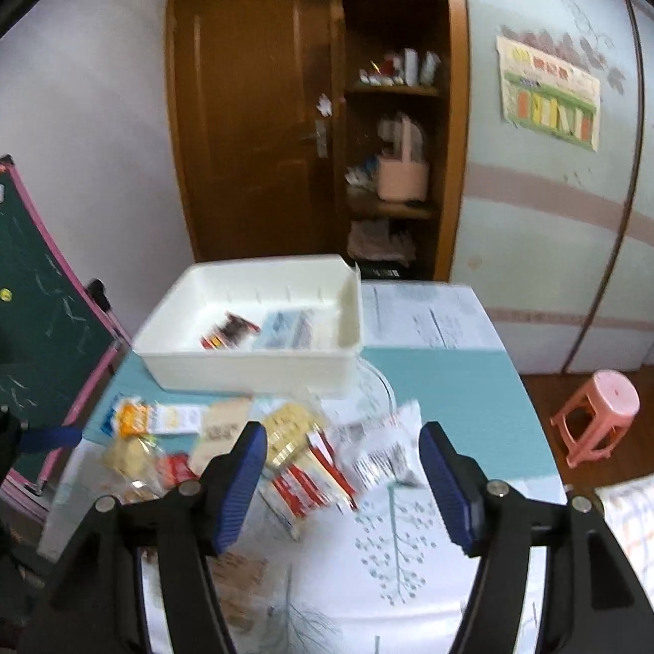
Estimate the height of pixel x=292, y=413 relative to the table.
2.8 centimeters.

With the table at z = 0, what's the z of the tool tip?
20.1 centimeters.

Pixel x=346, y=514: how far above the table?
0.0 centimeters.

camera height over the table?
31.3 centimeters.

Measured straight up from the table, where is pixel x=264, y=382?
3.3 centimeters.

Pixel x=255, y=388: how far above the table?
1.7 centimeters.

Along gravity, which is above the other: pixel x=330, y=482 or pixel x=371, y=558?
Pixel x=330, y=482.

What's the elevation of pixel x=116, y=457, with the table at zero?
2.8 centimeters.

